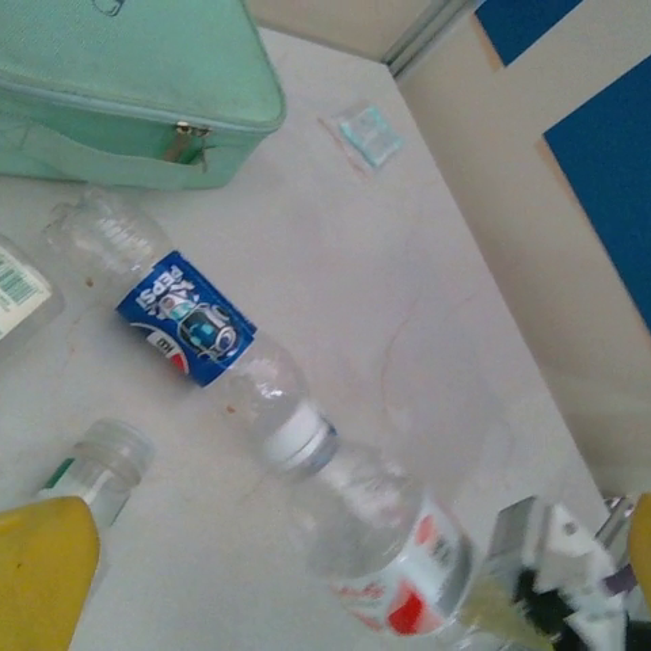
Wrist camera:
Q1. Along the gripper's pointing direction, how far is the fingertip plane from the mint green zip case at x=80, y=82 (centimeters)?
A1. 27.8

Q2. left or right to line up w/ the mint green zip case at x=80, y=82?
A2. left

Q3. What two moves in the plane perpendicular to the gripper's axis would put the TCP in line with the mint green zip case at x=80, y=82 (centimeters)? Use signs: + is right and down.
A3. [-16.6, -6.6]

